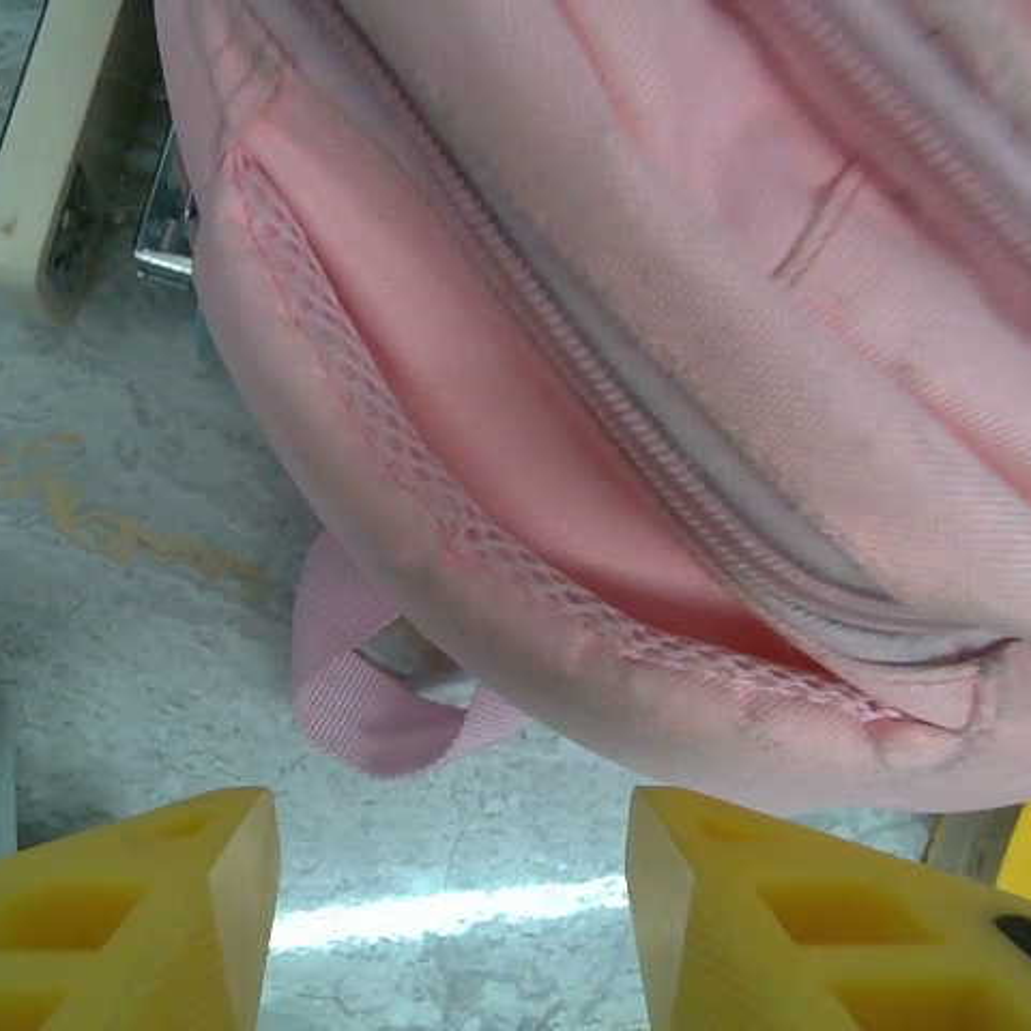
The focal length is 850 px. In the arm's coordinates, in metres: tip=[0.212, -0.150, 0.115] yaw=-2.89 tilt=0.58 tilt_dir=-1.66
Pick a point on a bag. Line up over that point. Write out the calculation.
Bag: at (709, 323)
Going straight down, the gripper lands at: (359, 718)
Offset right in the picture ≈ 0.026 m
Offset up in the picture ≈ 0.056 m
Picture right, in the arm's axes = (cos(yaw), sin(yaw)) = (cos(-2.89), sin(-2.89)) = (-0.969, -0.249)
Picture up, in the arm's axes = (-sin(yaw), cos(yaw)) = (0.249, -0.969)
Move = offset right * picture right + offset up * picture up = 0.026 * (-0.969, -0.249) + 0.056 * (0.249, -0.969) = (-0.011, -0.061) m
New position = tip + move = (0.212, -0.150) + (-0.011, -0.061) = (0.201, -0.211) m
Distance to move = sqrt((-0.011)^2 + (-0.061)^2) = 0.062 m
Lined up before moving (within 0.02 m)? 0.062 >= 0.02, so no
